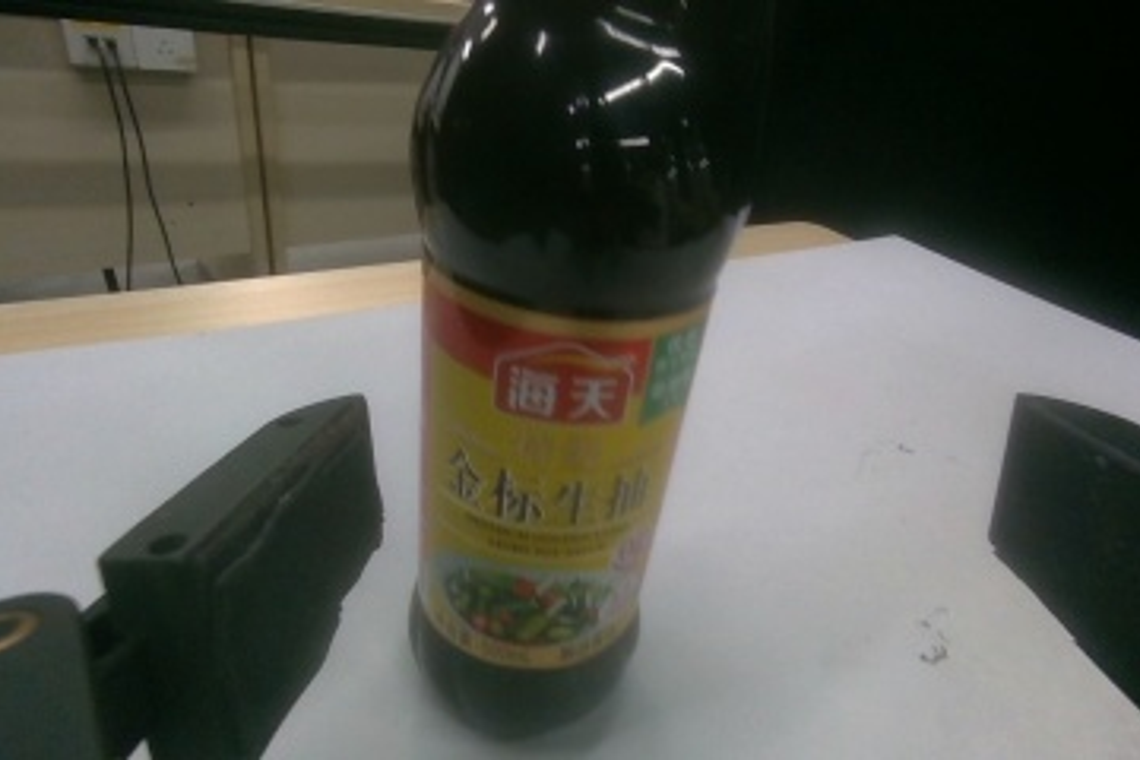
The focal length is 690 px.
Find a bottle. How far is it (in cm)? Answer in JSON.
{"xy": [584, 210], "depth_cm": 11.2}
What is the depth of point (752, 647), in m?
0.23
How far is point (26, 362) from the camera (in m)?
0.29
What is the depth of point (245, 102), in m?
1.26
